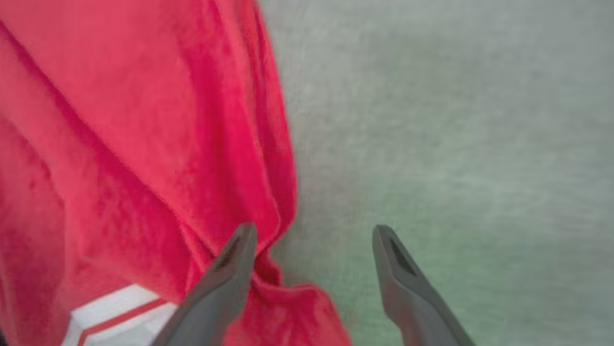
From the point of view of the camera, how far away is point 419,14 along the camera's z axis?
137 millimetres

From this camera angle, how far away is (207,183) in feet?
0.440

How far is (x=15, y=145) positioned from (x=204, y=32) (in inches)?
4.35

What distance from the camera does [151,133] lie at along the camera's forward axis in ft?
0.448

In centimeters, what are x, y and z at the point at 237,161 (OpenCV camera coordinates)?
(-3.1, -0.5, 13.4)

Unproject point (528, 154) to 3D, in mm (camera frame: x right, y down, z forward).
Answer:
(98, -8, 130)

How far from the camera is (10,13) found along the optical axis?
135mm

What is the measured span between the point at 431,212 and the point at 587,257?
72mm

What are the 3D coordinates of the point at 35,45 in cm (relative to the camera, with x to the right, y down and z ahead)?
(-12.6, -5.9, 13.5)

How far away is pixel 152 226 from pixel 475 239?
14.8 centimetres

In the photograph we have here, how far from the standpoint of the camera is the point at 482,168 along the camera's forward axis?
5.20 inches

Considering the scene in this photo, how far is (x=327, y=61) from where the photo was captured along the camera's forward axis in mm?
139

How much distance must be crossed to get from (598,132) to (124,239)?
0.218 meters

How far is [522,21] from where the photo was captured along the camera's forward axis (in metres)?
0.133

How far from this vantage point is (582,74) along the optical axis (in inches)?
5.02

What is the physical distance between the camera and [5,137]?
0.471 ft

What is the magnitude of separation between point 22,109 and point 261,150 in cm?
11.4

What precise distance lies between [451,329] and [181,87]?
137 millimetres
